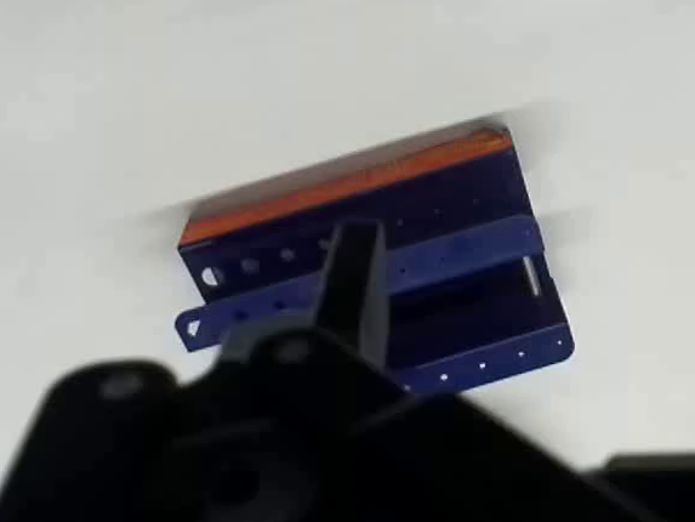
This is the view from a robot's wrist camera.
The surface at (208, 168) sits 52.5 centimetres from the camera.
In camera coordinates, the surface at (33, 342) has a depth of 58.3 centimetres.
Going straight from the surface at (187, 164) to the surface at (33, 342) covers 15.5 centimetres.
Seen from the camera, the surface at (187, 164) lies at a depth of 52.5 centimetres.
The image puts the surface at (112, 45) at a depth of 50.0 centimetres.
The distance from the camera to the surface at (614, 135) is 49.3 centimetres.
